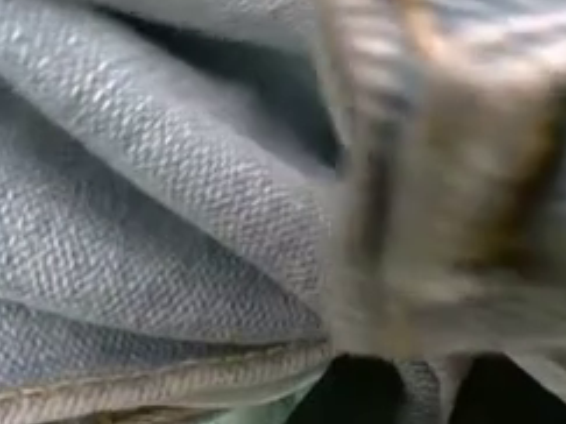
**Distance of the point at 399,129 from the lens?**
6.8 cm.

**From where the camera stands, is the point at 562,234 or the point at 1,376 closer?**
The point at 562,234.

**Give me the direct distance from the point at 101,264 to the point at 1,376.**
2.2 cm.

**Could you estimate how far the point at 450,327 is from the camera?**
7.9 cm.

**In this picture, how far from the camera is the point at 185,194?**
8.3 cm.

